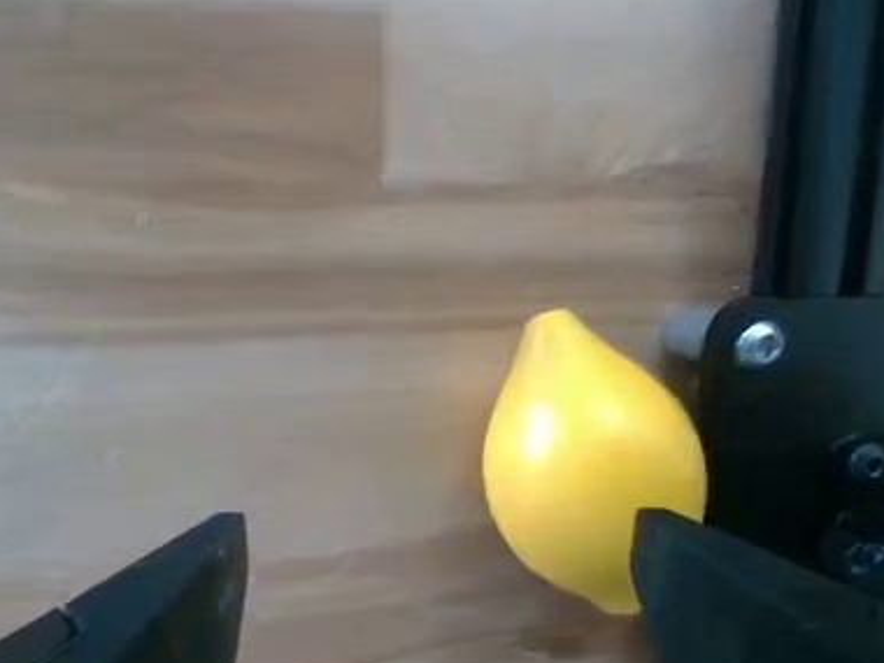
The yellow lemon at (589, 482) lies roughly 4.7 cm from the fingertips.
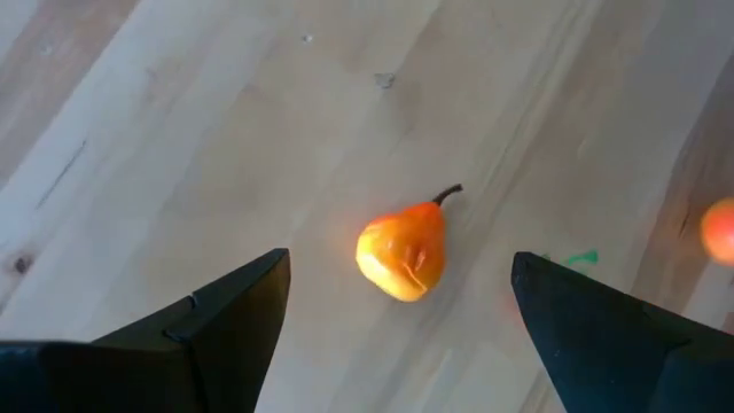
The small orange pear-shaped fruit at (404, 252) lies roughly 1.2 cm from the fingertips.
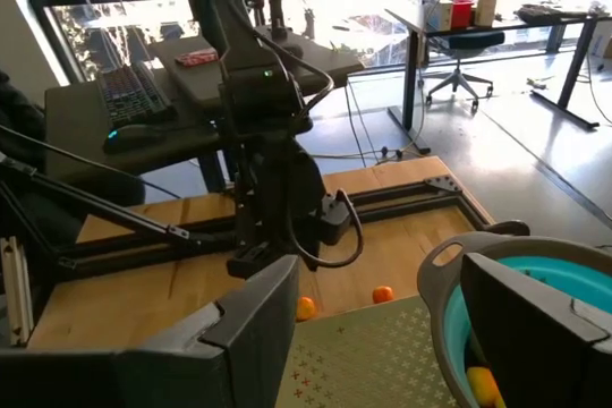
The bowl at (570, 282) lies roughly 28.5 cm from the fingertips.
